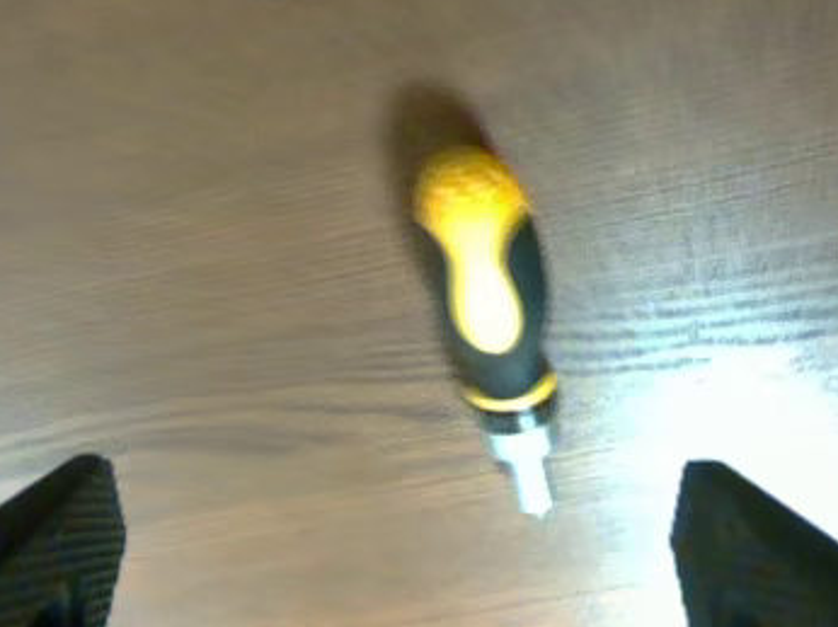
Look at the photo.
**Question:** Looking at this frame, how far are the fingertips from the screwdriver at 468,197, in cm? Number only.
**Answer:** 10.1

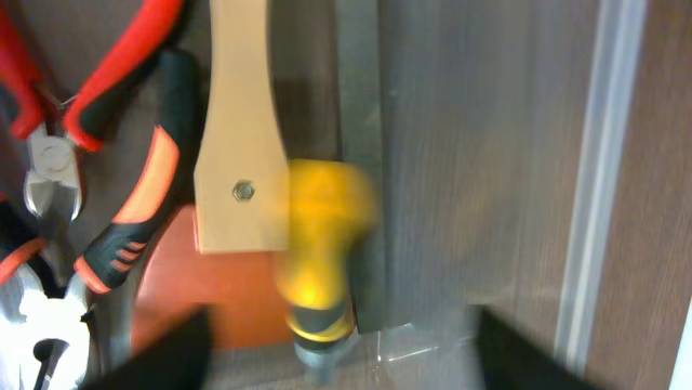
**Question:** Looking at this frame, how far are the fingertips from the pliers at 106,87, in cm? Number only.
**Answer:** 10.6

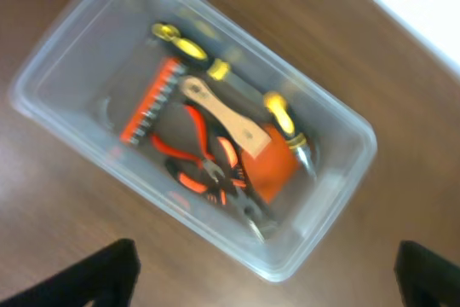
**Question:** Looking at this frame, how far are the fingertips from the screwdriver at 275,103, in cm? Number only.
**Answer:** 26.0

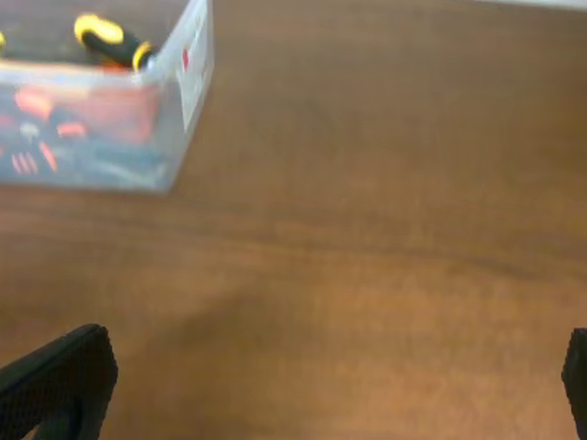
**Question:** Looking at this frame, how far are the fingertips from the screwdriver at 101,35, in cm? Number only.
**Answer:** 37.5

